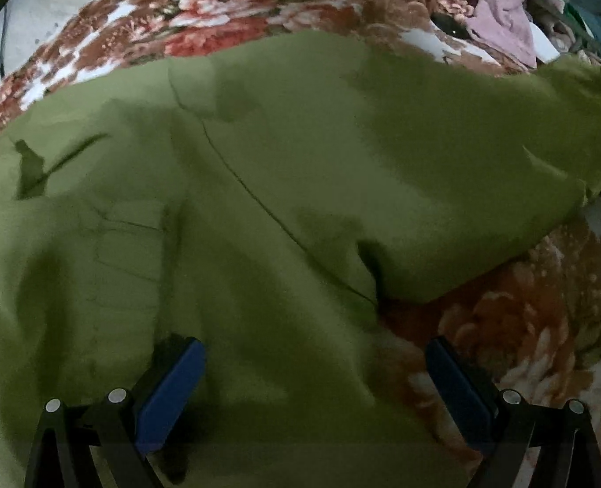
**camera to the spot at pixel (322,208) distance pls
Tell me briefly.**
Depth: 4.5 inches.

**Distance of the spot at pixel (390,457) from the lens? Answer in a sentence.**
That's 3.3 inches.

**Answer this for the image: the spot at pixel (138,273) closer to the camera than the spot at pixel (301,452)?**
no

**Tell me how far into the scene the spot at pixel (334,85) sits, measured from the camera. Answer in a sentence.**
The spot at pixel (334,85) sits about 6.7 inches away.

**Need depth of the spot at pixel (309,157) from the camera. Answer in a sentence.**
The depth is 5.2 inches.

